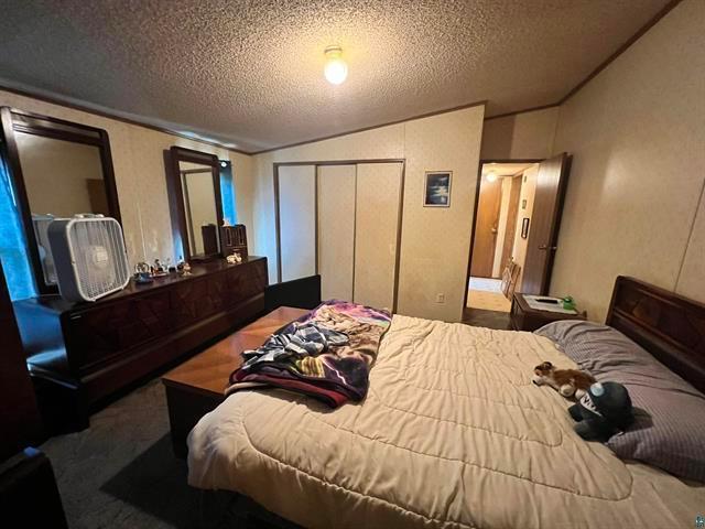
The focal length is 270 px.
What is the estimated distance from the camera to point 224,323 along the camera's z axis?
2.78m

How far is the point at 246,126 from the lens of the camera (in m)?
2.68

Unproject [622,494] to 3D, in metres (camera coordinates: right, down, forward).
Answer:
(0.78, 0.66, 0.78)

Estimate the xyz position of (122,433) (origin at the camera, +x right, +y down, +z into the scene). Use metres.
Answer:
(-1.41, 1.04, 1.66)

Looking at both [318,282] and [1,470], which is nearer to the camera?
[1,470]

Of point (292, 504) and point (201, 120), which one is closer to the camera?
point (292, 504)

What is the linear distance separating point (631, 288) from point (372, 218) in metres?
2.40

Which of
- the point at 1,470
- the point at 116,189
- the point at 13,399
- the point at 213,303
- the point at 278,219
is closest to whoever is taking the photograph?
the point at 1,470

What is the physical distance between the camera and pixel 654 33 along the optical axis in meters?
1.65

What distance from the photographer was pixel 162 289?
6.94 ft

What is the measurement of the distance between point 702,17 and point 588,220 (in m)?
1.29

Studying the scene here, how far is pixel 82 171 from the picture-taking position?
1979 mm

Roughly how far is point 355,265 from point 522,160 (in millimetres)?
2449

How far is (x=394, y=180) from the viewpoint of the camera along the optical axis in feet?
10.6

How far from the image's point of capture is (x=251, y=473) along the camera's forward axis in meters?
0.92

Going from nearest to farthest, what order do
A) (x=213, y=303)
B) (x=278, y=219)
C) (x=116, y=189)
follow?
(x=116, y=189), (x=213, y=303), (x=278, y=219)

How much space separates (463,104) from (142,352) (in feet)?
12.0

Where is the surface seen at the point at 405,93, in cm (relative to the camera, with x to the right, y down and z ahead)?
(48, -153, 241)

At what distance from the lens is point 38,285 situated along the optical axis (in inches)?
70.2

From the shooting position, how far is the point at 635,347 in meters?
1.36

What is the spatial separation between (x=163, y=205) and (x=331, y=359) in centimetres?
241

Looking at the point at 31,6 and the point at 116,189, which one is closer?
the point at 31,6

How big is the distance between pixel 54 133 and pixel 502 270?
6468mm
